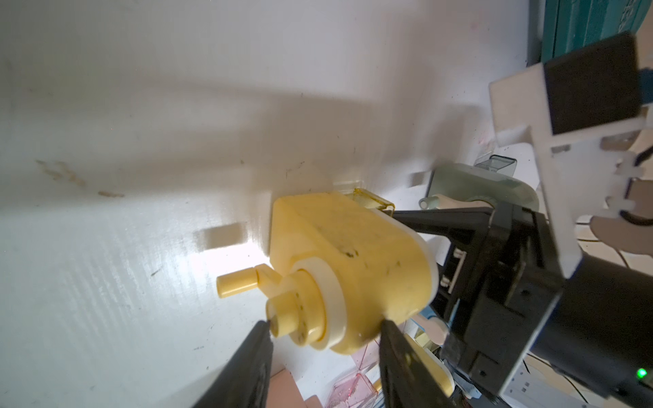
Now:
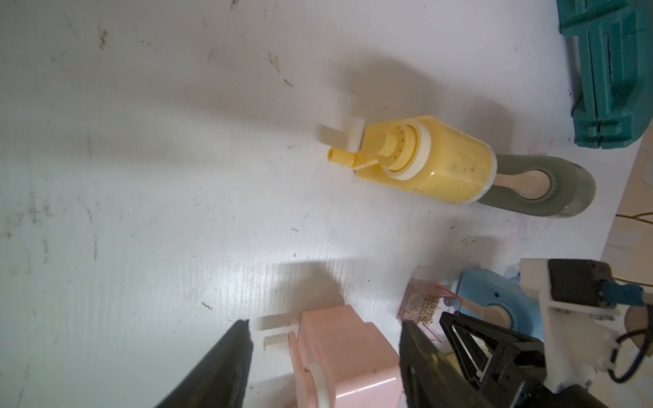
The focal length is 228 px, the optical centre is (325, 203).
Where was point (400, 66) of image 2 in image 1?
[315, 101]
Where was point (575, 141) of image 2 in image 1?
hidden
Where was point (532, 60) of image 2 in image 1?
[492, 36]
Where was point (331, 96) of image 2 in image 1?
[206, 182]
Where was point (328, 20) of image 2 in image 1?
[160, 62]
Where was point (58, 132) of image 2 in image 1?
out of view
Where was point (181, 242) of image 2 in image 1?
out of view
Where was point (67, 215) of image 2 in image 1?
out of view
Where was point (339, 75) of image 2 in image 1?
[211, 148]
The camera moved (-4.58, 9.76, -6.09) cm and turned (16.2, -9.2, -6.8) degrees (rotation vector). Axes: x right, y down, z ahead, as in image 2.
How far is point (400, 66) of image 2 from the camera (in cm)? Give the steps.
Match in image 1: (315, 101)
Lens distortion: small, but non-square pixels can throw off triangulation
Depth ~ 20.1 cm
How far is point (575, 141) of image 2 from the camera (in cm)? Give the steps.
Match in image 1: hidden, so can't triangulate
Depth ~ 35.2 cm
